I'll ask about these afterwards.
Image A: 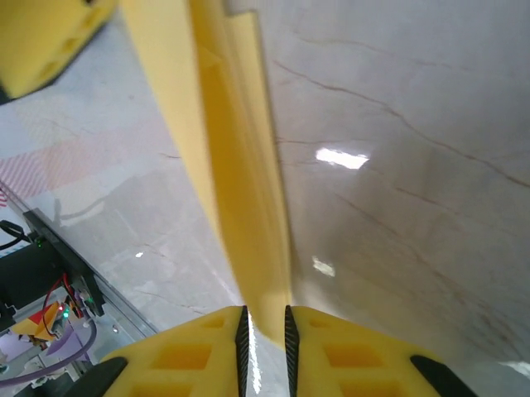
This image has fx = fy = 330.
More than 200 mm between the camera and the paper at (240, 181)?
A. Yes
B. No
B. No
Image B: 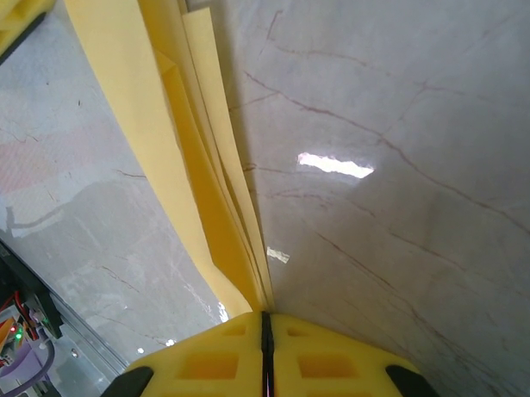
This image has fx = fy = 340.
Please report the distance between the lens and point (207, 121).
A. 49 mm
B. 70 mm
B. 70 mm
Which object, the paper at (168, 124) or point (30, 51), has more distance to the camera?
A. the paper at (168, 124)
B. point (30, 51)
B. point (30, 51)
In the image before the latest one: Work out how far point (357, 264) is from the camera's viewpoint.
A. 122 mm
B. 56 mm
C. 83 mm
C. 83 mm
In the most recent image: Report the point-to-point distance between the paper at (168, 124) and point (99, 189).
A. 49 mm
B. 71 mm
B. 71 mm
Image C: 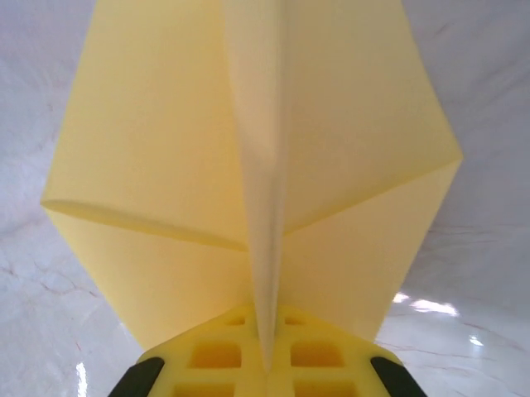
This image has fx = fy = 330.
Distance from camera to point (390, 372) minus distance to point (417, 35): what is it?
-27 mm
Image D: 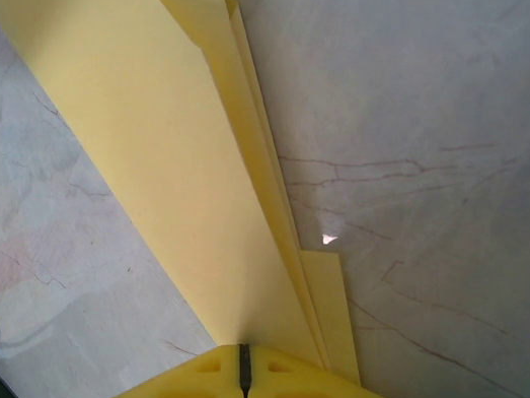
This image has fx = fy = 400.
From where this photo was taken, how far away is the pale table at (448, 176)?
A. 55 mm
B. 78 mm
A. 55 mm
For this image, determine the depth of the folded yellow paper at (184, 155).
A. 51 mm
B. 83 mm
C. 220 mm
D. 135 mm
B. 83 mm
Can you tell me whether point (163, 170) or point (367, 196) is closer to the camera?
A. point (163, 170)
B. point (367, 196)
B. point (367, 196)
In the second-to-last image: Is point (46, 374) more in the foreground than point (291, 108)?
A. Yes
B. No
B. No
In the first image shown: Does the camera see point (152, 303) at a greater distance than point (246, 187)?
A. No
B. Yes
B. Yes
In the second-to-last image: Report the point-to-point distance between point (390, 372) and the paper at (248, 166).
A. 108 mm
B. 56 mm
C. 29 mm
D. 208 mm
B. 56 mm
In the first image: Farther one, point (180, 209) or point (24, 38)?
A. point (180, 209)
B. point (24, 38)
A. point (180, 209)
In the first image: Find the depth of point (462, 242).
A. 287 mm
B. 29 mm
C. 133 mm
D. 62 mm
D. 62 mm
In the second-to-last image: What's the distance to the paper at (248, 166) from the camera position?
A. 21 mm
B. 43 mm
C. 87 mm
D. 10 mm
C. 87 mm
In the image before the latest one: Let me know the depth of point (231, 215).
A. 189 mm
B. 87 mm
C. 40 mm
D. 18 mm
B. 87 mm
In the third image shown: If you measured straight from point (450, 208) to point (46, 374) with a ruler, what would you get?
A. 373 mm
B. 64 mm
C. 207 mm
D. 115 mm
C. 207 mm
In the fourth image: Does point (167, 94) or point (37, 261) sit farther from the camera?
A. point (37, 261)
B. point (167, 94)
A. point (37, 261)
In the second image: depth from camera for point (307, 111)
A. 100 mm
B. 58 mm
B. 58 mm
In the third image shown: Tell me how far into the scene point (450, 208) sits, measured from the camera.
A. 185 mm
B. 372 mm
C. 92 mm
C. 92 mm
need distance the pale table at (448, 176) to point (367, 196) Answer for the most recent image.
12 mm
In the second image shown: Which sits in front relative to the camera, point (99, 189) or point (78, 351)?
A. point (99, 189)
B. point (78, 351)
A. point (99, 189)
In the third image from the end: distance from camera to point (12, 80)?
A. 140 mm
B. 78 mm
A. 140 mm
